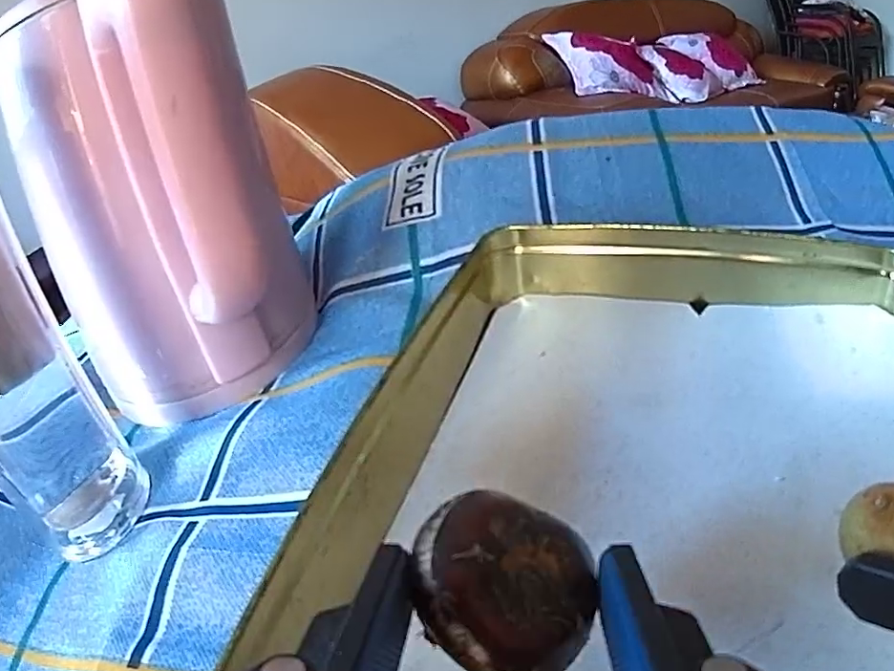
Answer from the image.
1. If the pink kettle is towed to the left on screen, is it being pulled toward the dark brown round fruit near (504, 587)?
no
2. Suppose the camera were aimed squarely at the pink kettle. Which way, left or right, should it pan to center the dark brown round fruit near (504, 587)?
right
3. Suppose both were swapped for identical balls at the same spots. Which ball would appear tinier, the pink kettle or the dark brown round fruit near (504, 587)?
the pink kettle
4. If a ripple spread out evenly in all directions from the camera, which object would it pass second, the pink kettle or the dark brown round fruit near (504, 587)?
the pink kettle
